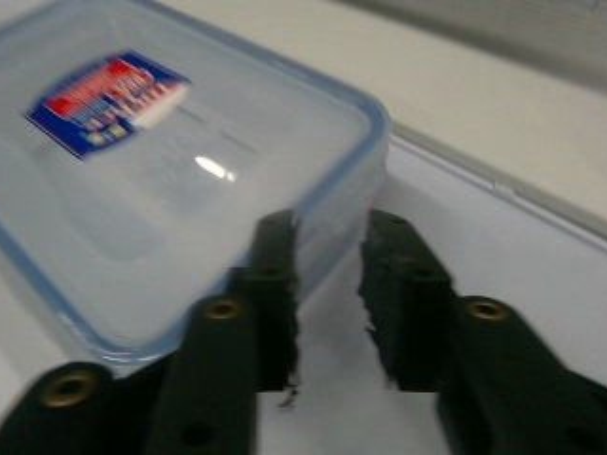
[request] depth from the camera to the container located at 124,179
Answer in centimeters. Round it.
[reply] 13 centimeters
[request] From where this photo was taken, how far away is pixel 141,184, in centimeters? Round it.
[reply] 13 centimeters
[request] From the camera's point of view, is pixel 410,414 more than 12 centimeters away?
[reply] yes
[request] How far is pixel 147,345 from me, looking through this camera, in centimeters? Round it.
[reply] 8 centimeters
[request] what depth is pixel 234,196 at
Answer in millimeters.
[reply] 125 millimeters
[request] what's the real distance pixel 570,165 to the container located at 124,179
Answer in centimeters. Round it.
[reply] 19 centimeters
